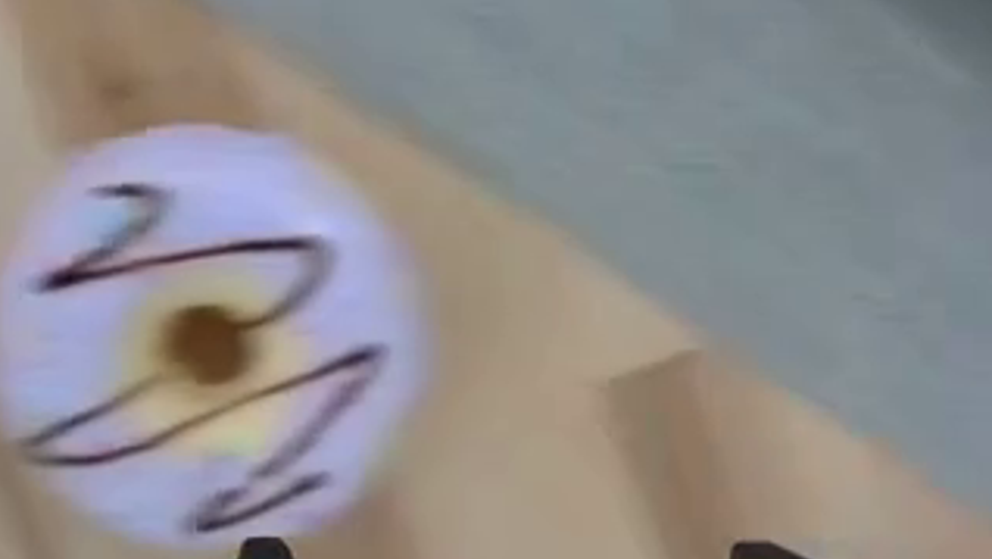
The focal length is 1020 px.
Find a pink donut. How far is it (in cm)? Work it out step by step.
Pixel: (210, 341)
Opposite edges: (91, 510), (317, 170)
Span in the image = sqrt((317 - 91)**2 + (510 - 170)**2) = 408 px
True span ~ 7.9 cm
Depth = focal length * true span / span in the image = 1020 * 7.9 / 408 = 19.8 cm
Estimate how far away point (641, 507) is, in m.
0.231
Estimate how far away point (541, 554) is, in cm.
23.2
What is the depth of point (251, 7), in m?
0.203
